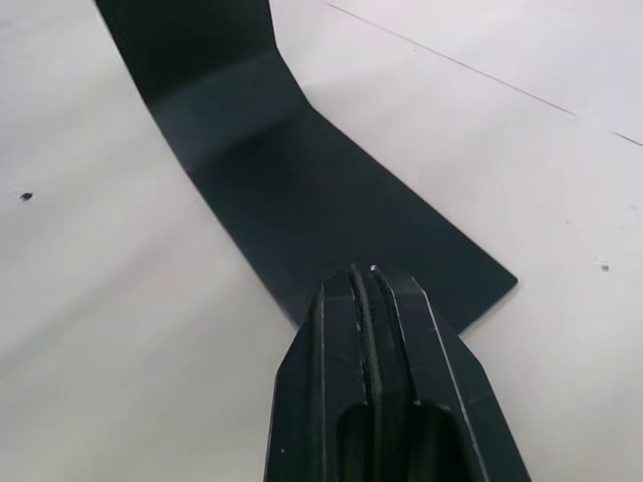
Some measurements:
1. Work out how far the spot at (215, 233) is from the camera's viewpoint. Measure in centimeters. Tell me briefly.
I'd estimate 11.9 centimeters.
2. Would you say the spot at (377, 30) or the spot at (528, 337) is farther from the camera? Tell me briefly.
The spot at (377, 30) is further away.
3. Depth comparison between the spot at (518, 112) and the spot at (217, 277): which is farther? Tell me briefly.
That would be the spot at (518, 112).
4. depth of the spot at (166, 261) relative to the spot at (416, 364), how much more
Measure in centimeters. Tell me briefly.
It's 5.2 centimeters farther away.
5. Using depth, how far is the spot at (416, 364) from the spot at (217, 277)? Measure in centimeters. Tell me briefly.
Around 6.6 centimeters.
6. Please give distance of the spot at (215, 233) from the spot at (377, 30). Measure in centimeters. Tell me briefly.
Around 12.0 centimeters, point to point.
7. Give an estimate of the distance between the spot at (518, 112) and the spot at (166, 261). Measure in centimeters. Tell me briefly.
Close to 12.9 centimeters.
